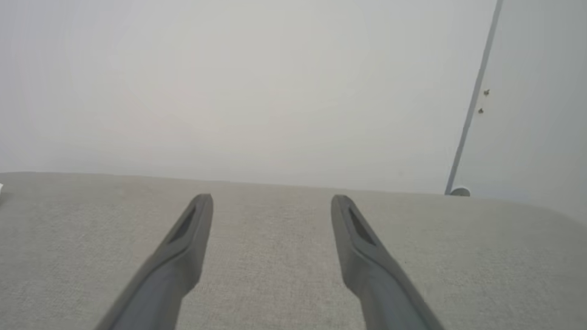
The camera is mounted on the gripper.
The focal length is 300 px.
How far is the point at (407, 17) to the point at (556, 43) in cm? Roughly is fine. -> 28 centimetres.
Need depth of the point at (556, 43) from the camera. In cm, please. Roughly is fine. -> 54 centimetres.
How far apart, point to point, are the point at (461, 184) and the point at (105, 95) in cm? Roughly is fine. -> 80 centimetres.
